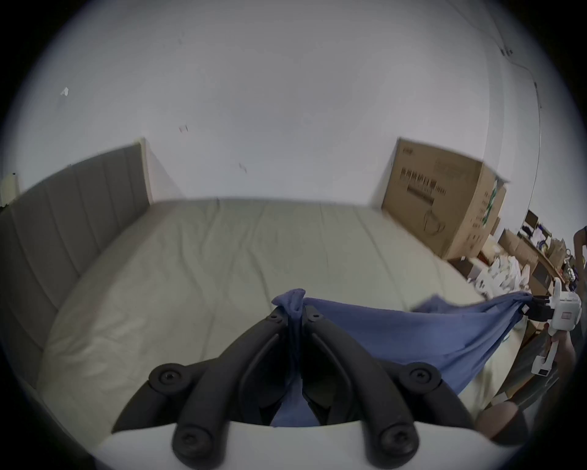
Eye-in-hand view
Can you tell if pixel (262, 288) is closer to the camera than pixel (253, 314)?
Nope.
Range to pixel (311, 336)? [centimeters] Digits only.
7.8
Depth estimate for pixel (148, 250), please. [centimeters] Digits only.
49.4
how far pixel (218, 144) from pixel (148, 250)
[centimeters] Digits only.
62.1
How far into the scene is pixel (294, 109), counting from the camera? [centimeters] Digits only.
75.0
What distance separates pixel (262, 288) from pixel (292, 200)? [centimeters] Digits only.
68.1
